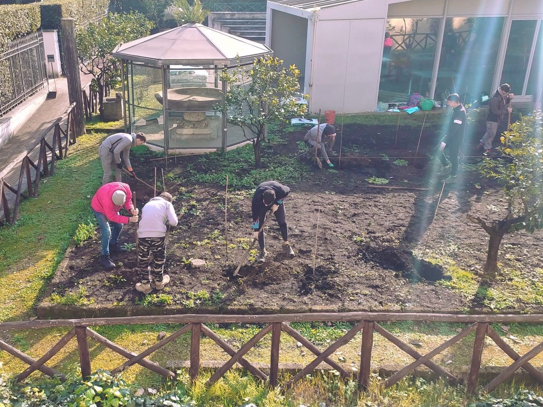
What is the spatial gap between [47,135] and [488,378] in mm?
12489

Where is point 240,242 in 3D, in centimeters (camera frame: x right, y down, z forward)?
(-54, 67, 855)

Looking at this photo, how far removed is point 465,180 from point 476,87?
774cm

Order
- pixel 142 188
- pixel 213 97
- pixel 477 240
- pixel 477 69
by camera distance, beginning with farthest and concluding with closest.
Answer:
pixel 477 69
pixel 213 97
pixel 142 188
pixel 477 240

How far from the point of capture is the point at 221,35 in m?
13.3

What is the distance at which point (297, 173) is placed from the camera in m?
11.7

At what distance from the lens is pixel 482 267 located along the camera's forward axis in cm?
790

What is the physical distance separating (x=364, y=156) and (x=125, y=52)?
665 cm

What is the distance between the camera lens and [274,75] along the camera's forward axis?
11422 millimetres

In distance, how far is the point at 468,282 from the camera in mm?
7494

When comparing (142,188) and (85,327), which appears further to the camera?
(142,188)

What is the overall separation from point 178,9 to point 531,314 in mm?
27136

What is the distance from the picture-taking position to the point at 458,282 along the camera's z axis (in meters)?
7.48

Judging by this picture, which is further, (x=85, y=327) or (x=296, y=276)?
(x=296, y=276)

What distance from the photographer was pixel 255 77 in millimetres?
11491

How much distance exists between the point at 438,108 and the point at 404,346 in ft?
44.2

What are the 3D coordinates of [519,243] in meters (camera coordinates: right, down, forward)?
(4.37, 0.71, 8.67)

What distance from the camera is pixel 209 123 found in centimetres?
1269

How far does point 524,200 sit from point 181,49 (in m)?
8.61

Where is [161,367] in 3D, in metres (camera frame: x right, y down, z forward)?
(-1.29, 1.94, 5.86)

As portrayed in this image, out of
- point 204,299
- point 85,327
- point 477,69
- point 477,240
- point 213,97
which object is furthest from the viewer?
point 477,69

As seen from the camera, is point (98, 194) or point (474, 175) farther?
point (474, 175)

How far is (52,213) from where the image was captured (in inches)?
377
